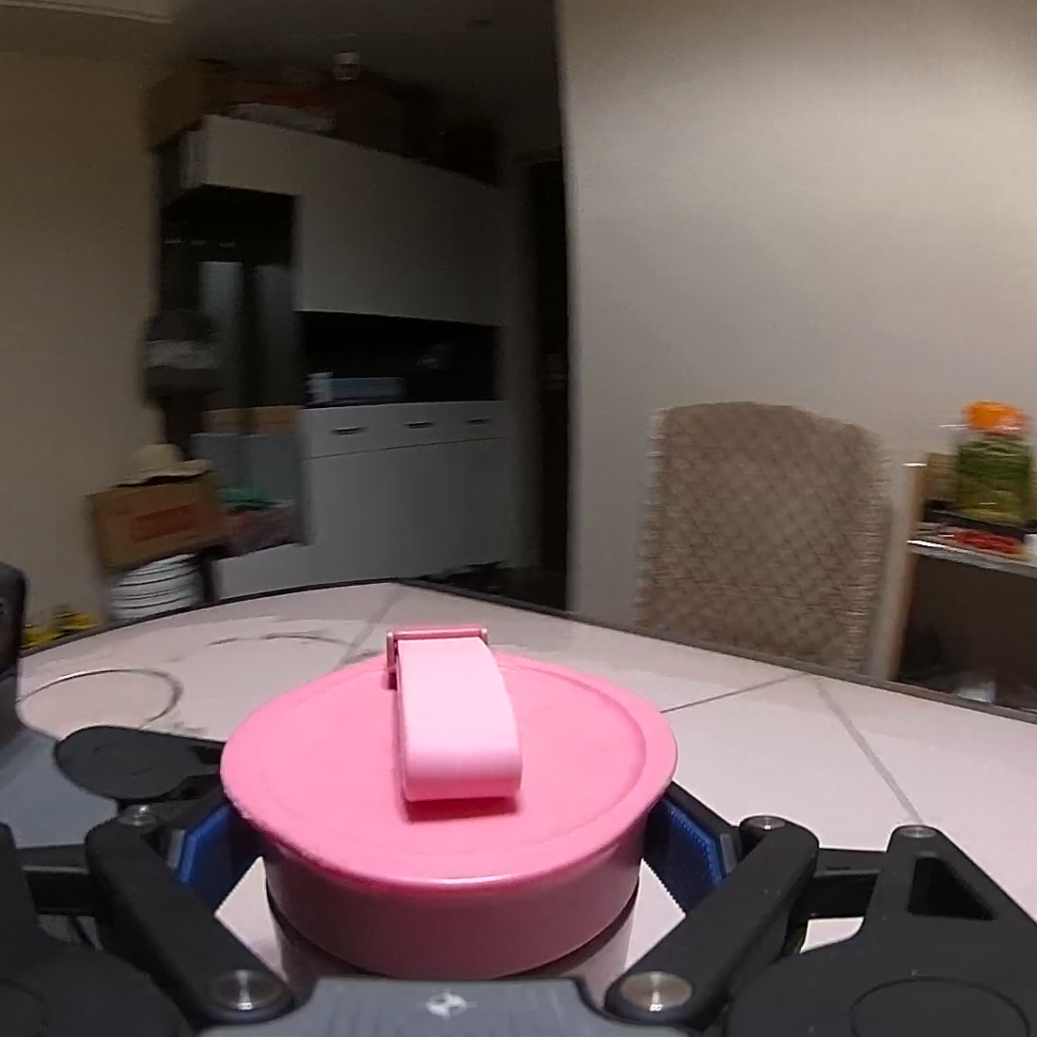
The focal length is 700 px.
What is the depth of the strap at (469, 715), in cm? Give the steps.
True span ≈ 2.0 cm
Edges: (396, 722), (513, 712)
Apparent span = √((513 - 396)² + (722 - 712)²) = 117 px
Depth = focal length · true span / apparent span = 700 · 2.0 / 117 = 12.0 cm
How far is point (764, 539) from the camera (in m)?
1.07
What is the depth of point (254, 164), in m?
1.92
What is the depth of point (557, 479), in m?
3.19
